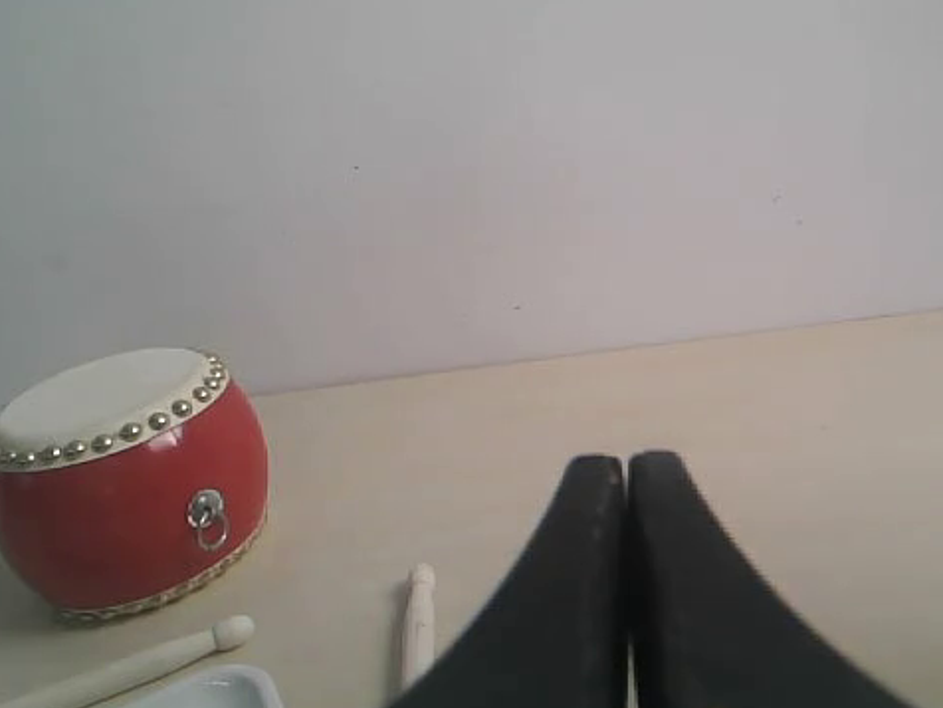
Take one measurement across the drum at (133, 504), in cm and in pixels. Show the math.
Actual span ≈ 13.9 cm
Opposite edges: (87, 364), (166, 601)
Span in the image = sqrt((166 - 87)^2 + (601 - 364)^2) = 250 px
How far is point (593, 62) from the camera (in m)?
0.635
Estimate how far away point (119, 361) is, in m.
0.551
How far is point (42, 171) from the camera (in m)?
0.667
